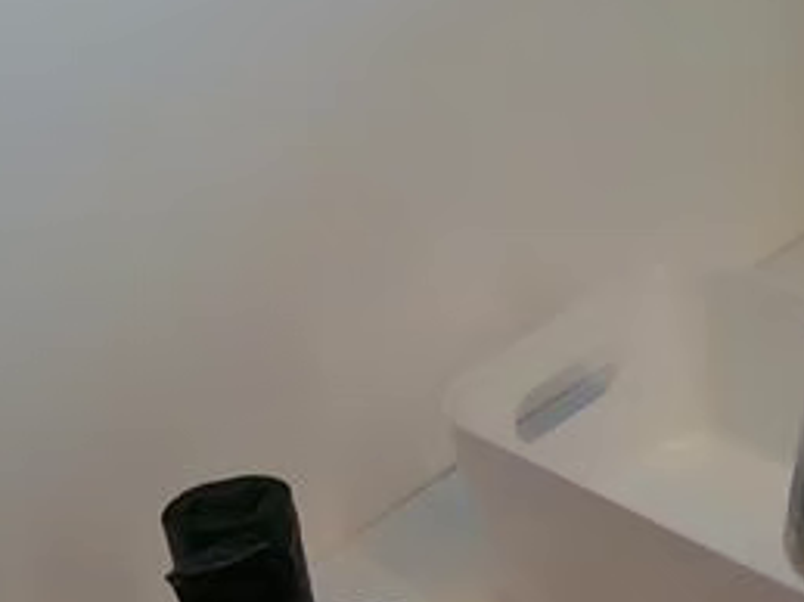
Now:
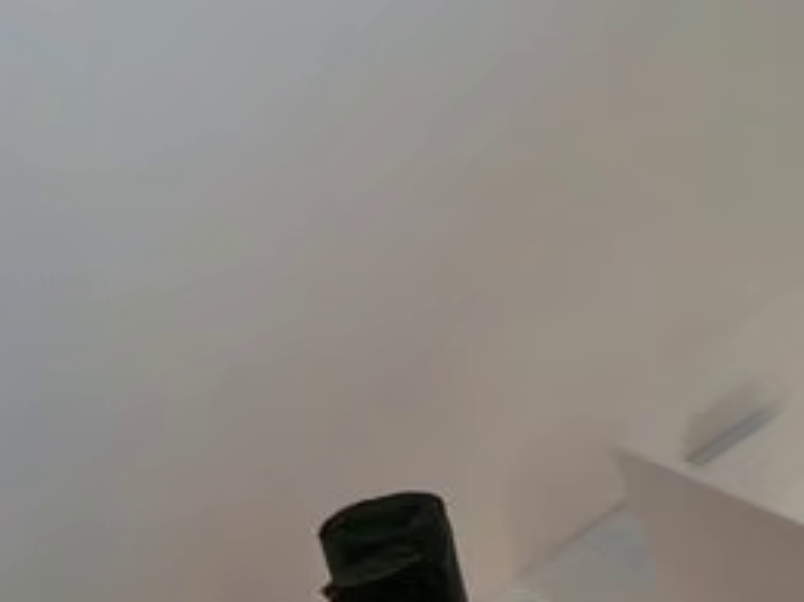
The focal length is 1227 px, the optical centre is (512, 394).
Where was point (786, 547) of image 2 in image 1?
[618, 531]
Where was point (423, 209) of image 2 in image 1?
[266, 178]
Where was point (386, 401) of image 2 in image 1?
[221, 371]
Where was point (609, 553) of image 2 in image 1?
[437, 521]
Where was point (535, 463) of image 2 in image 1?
[367, 432]
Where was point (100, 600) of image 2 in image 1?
out of view
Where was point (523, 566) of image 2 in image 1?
[351, 532]
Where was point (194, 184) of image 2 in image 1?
[28, 146]
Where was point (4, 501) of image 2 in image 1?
out of view
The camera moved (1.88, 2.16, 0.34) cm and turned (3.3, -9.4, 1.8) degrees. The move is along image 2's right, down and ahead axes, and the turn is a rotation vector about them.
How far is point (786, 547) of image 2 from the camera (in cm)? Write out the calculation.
Match in image 1: (618, 531)
Lens distortion: small
Without the rotation = (618, 531) rotated by (-3.3, 9.4, -1.8) degrees = (833, 601)
Disparity in y = 601 - 547 = 54 px
Pixels from centre = 601 - 394 = 207 px
Depth = (focal length * move down - pixels from centre * move ahead) / disparity = (1227 * 2.16 - 207 * 0.34) / 54 = (2650.32 - 70.38) / 54 = 2579.94 / 54 = 47.8 cm
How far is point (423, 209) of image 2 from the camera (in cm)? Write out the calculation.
Match in image 1: (266, 178)
Lens distortion: small
Without the rotation = (266, 178) rotated by (-3.3, 9.4, -1.8) degrees = (466, 258)
Disparity in y = 258 - 209 = 49 px
Pixels from centre = 258 - 394 = -136 px
Depth = (focal length * move down - pixels from centre * move ahead) / disparity = (1227 * 2.16 - (-136) * 0.34) / 49 = (2650.32 - (-46.24)) / 49 = 2696.56 / 49 = 55.0 cm
